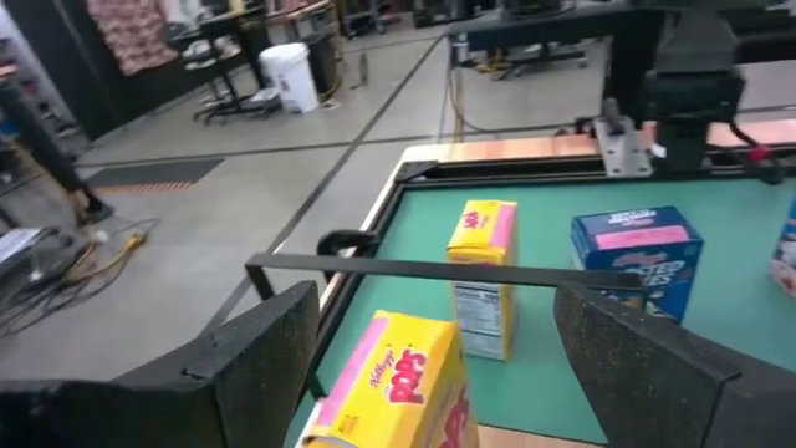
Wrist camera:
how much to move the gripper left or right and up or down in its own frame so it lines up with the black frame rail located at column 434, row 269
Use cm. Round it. right by 1 centimeter and down by 3 centimeters
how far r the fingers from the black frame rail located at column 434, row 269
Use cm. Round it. roughly 8 centimeters
